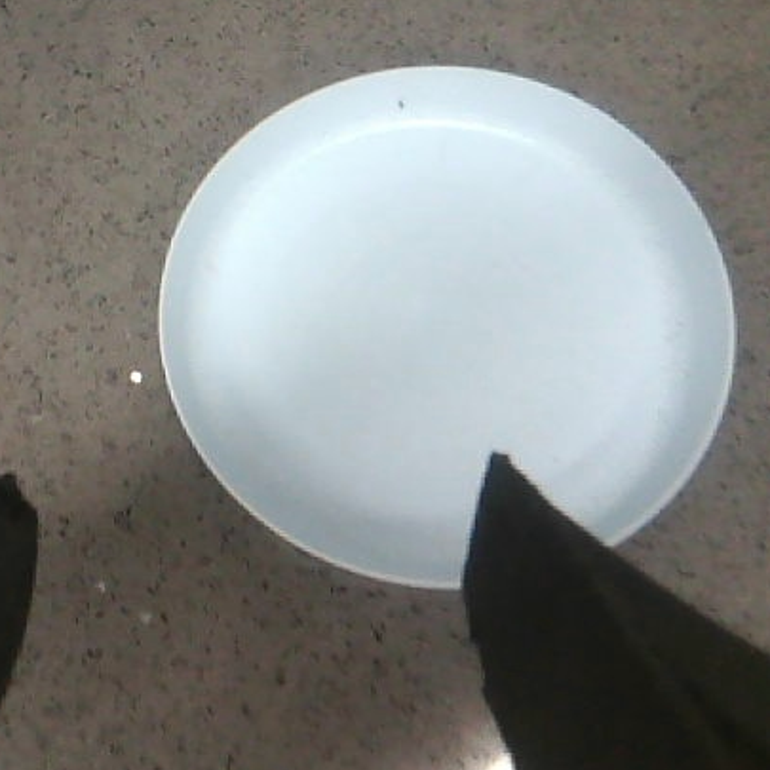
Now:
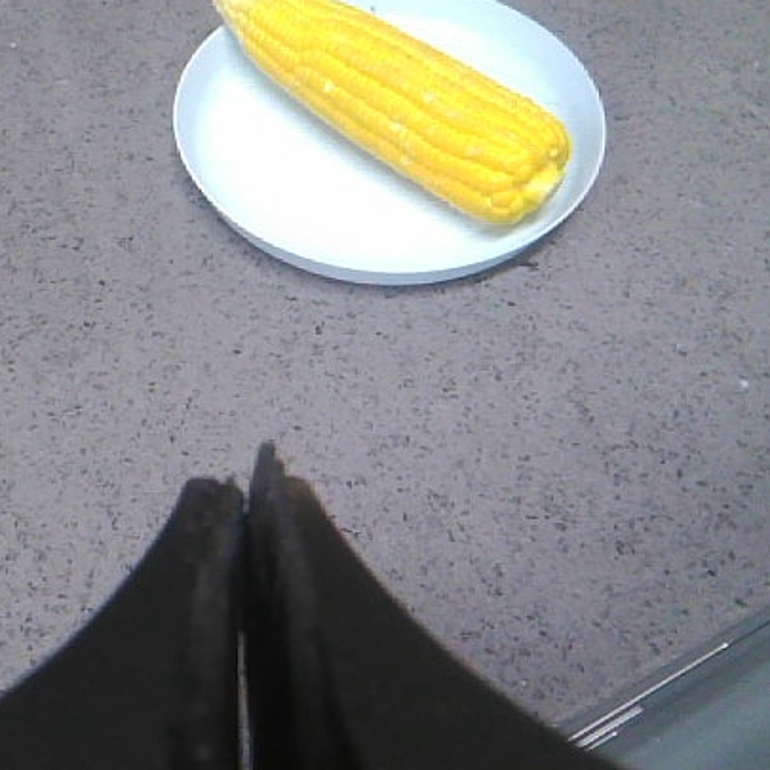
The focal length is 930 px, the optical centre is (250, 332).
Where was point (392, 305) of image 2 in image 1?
hidden
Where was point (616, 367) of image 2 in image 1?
hidden
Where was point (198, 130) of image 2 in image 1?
[195, 351]
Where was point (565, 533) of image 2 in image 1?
out of view
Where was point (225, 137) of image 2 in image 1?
[230, 348]
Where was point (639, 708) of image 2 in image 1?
out of view
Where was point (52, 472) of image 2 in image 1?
out of view
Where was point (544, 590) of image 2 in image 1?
out of view
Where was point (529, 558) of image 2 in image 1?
out of view
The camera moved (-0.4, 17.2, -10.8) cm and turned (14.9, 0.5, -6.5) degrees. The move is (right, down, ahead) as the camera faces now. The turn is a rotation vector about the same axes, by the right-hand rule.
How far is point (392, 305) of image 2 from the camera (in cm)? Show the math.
Match in image 1: hidden, so can't triangulate
Depth ≈ 36.6 cm
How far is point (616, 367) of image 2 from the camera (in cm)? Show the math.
Match in image 1: hidden, so can't triangulate
Depth ≈ 34.8 cm
